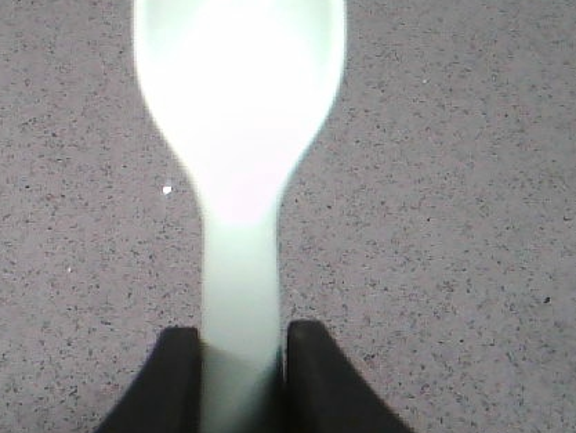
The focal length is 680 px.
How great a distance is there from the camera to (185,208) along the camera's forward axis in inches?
18.21

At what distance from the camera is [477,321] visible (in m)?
0.453

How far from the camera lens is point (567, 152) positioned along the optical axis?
537mm

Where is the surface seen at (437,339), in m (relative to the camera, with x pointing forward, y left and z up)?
(0.442, -0.093, -0.077)

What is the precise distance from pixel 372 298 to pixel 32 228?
224 millimetres

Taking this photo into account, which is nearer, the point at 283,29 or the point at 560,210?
the point at 283,29

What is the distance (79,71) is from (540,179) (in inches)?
13.83

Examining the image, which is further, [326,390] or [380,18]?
[380,18]

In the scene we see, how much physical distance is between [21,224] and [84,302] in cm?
7.0

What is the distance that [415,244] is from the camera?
18.75 inches

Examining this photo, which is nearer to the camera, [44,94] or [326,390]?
[326,390]

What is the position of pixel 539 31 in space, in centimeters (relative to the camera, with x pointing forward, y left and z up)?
(60.4, -21.3, 15.8)

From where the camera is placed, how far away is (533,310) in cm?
46.3

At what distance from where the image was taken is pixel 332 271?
1.495 feet

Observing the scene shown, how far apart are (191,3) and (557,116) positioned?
18.48 inches

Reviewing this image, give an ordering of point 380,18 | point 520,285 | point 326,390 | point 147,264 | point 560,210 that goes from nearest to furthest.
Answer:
1. point 326,390
2. point 147,264
3. point 520,285
4. point 560,210
5. point 380,18

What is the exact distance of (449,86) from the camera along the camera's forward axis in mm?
556

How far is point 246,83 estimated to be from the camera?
14.7cm

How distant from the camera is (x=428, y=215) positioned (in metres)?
0.490

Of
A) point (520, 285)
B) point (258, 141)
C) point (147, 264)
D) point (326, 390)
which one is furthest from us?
point (520, 285)

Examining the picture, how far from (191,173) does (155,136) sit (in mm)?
362

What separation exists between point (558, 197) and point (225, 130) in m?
0.425

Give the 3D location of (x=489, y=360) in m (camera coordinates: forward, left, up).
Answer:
(0.441, -0.124, -0.089)
